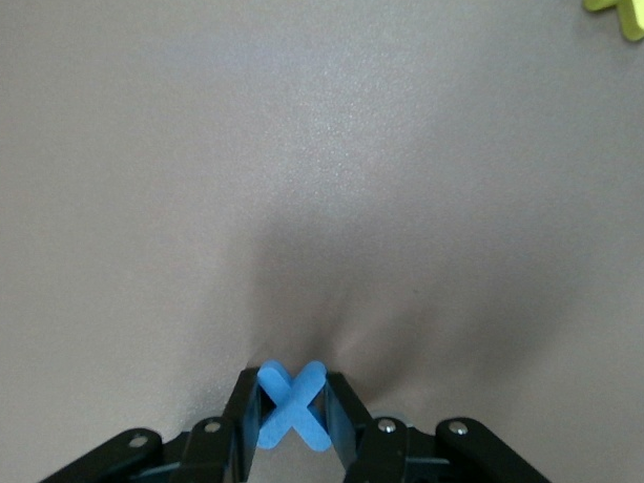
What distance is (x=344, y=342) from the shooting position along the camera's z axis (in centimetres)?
15.1

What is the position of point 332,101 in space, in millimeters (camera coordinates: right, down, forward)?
(4, -50, 144)

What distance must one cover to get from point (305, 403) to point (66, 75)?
15.1 cm

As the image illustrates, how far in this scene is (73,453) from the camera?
163 mm

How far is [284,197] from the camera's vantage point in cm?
14.8

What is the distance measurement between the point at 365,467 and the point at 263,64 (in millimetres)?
130

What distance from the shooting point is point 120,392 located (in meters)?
0.159

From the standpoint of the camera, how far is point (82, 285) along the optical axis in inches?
6.18

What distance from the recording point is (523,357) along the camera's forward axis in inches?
5.72

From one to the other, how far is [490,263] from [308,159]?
0.245 ft

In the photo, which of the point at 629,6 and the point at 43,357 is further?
the point at 43,357

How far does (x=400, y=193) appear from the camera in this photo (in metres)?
0.145

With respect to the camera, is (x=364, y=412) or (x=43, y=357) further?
(x=43, y=357)

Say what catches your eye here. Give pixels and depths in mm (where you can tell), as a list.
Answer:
- yellow letter [625,4]
- blue X-shaped letter [293,412]: 147 mm

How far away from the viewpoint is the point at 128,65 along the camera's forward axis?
0.490ft

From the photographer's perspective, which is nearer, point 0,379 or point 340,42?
point 340,42

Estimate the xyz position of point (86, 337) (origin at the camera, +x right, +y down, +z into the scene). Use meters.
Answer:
(-0.092, 0.038, 0.159)

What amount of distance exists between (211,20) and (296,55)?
3.4 centimetres
